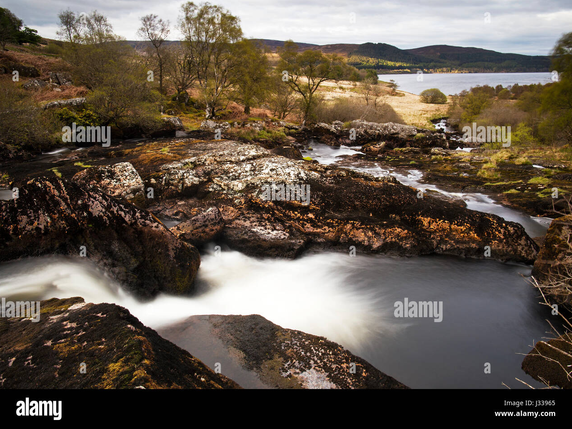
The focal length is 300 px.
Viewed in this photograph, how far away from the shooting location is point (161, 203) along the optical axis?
1032 centimetres

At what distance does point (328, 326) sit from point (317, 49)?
138ft

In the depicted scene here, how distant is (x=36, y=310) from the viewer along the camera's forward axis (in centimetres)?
426

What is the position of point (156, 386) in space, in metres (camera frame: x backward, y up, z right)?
(-2.89, -1.65, -1.24)

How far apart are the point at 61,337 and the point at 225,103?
1576 inches

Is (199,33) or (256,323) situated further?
(199,33)

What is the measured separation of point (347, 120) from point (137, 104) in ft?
91.8

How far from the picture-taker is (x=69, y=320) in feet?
12.4

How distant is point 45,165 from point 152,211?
24.5 feet

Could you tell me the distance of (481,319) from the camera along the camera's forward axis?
715 cm

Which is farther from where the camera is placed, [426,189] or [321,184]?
[426,189]

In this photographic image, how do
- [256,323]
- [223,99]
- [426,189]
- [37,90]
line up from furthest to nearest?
1. [223,99]
2. [37,90]
3. [426,189]
4. [256,323]

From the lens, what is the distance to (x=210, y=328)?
5.46 meters

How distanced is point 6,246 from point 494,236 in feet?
39.3

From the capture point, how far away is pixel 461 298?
788cm

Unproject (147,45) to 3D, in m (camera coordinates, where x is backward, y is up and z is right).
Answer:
(-38.97, 21.87, -17.92)

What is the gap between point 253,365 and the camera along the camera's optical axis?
4532 mm

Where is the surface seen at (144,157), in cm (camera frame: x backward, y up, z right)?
(-1301, 246, -614)

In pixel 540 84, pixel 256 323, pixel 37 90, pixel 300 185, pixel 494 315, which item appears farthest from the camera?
pixel 540 84

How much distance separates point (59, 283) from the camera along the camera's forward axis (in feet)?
18.1

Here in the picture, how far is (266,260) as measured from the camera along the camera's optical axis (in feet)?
28.4

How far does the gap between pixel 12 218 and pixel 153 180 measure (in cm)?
523

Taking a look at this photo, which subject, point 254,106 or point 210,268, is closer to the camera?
point 210,268
